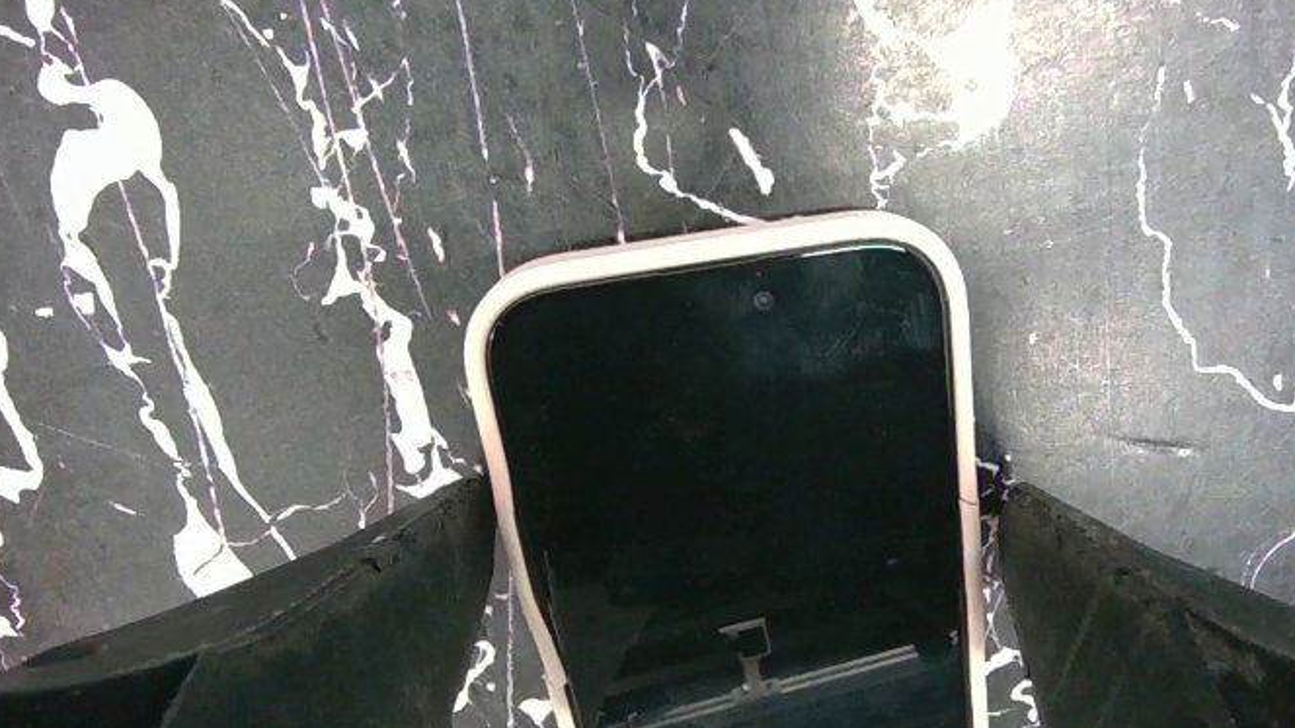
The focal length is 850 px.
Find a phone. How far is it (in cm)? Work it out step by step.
Position in the image: (722, 387)
Edge pixels: (507, 558), (978, 533)
Apparent span = sqrt((978 - 507)^2 + (558 - 533)^2) = 472 px
Physical span: about 7.9 cm
Distance = focal length * physical span / apparent span = 850 * 7.9 / 472 = 14.2 cm
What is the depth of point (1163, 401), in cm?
14.5
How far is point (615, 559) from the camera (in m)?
0.140
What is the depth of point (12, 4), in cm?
12.1
